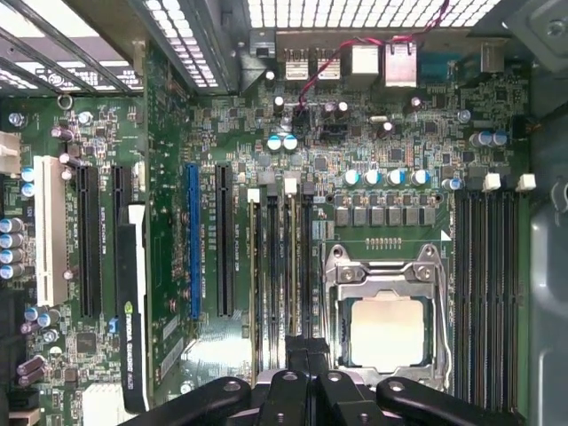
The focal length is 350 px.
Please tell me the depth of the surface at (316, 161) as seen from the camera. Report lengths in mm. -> 211 millimeters
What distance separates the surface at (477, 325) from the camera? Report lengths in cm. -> 21.1 centimeters
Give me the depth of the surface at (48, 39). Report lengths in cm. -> 14.5 centimeters
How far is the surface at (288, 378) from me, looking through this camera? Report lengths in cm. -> 11.6 centimeters
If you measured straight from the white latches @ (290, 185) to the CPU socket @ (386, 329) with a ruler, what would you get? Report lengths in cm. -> 10.2 centimeters
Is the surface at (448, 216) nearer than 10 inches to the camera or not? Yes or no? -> yes
